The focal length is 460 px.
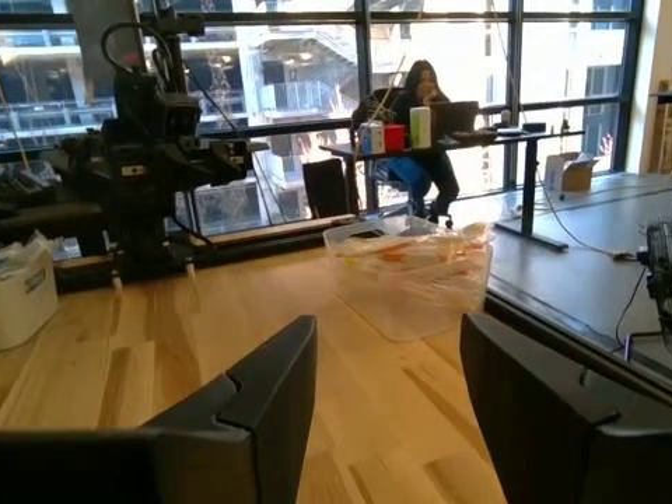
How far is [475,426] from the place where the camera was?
348 millimetres

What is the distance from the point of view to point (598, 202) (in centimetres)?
400.0

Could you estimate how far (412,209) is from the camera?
3461 mm

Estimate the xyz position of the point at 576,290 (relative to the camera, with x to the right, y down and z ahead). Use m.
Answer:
(1.321, 0.212, 2.434)

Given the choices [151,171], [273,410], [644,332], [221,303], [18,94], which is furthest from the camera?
[18,94]

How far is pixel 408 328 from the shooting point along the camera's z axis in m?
0.470

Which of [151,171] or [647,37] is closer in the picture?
[151,171]

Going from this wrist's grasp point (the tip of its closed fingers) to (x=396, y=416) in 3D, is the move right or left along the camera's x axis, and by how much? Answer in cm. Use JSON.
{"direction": "right", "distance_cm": 3.5}

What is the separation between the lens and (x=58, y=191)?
1054mm

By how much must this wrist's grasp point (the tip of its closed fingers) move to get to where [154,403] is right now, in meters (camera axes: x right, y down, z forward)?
(-0.177, 0.118, 0.303)

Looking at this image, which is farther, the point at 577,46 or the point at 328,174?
the point at 577,46

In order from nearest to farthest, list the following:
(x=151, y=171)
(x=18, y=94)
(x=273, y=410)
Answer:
1. (x=273, y=410)
2. (x=151, y=171)
3. (x=18, y=94)

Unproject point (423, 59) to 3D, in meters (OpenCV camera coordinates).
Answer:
(0.601, -1.317, 3.070)

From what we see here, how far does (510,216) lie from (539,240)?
58.4cm

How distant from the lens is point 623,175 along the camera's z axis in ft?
16.208

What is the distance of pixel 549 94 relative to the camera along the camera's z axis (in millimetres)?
4413

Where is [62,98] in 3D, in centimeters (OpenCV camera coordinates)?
(-191.7, -107.6, 322.5)

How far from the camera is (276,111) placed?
3712mm

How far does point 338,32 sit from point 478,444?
3.847 meters

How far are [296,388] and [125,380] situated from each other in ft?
1.421

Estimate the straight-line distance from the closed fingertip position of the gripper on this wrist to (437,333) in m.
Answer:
0.395

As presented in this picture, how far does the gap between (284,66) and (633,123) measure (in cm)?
372.5

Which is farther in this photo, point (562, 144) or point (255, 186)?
point (562, 144)

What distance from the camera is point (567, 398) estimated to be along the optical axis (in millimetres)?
63

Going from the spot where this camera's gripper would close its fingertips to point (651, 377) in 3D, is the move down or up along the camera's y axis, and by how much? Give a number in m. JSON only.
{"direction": "down", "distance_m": 0.084}

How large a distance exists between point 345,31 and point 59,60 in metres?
2.096

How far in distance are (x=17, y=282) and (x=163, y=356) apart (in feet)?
0.658
